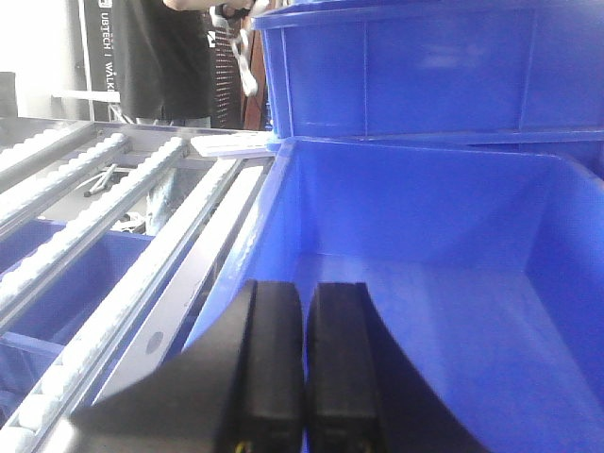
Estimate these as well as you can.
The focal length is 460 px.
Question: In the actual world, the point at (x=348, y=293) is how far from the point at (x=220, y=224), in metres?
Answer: 0.574 m.

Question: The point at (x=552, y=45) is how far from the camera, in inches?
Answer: 21.1 in.

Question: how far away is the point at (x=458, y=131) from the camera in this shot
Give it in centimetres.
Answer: 59.5 cm.

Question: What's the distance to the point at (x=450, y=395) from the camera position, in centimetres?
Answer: 44.3 cm.

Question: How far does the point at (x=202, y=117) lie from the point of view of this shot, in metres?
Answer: 1.472 m.

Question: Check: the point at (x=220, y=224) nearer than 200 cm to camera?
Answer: Yes.

